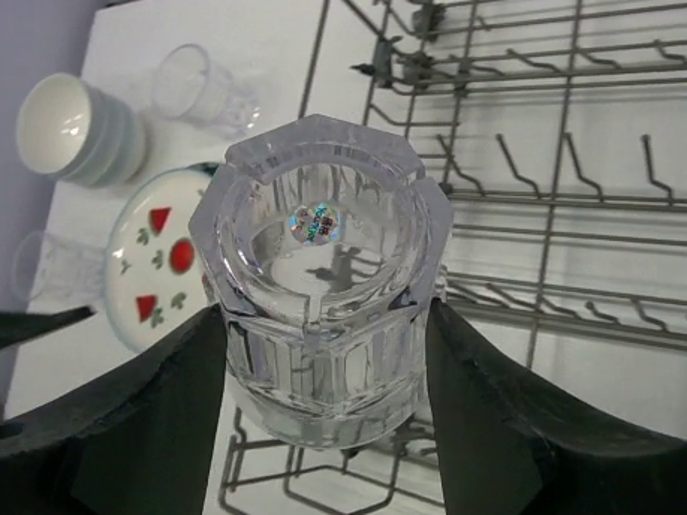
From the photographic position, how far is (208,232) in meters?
0.143

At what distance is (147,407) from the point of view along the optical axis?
3.32 inches

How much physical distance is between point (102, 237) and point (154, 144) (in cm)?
13.8

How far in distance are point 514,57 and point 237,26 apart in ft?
1.168

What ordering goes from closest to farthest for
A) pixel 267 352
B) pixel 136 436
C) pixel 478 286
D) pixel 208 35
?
pixel 136 436
pixel 267 352
pixel 478 286
pixel 208 35

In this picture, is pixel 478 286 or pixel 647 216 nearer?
pixel 647 216

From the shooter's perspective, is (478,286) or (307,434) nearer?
(307,434)

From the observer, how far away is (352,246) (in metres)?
0.154

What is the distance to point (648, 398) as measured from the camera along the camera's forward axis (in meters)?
0.400

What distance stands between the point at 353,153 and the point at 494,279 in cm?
34.5

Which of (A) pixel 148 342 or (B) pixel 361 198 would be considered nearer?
(B) pixel 361 198

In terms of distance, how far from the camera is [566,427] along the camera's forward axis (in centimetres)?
7.2

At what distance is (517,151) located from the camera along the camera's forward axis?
48.1cm

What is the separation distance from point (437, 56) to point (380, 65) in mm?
70

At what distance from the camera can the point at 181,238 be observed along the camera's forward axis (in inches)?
24.96

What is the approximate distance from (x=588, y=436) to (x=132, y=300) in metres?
0.642

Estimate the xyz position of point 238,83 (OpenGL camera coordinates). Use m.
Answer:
(-0.112, 0.186, -0.625)

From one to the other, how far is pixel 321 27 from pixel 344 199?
316mm

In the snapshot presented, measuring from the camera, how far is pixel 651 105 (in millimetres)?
431

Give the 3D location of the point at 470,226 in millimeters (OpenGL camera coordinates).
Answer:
(105, 25, -487)

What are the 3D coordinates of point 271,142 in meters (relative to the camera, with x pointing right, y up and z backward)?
(-0.018, 0.029, -0.148)

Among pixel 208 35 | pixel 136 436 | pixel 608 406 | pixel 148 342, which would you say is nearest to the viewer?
pixel 136 436

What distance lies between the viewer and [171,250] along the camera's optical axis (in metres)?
0.638
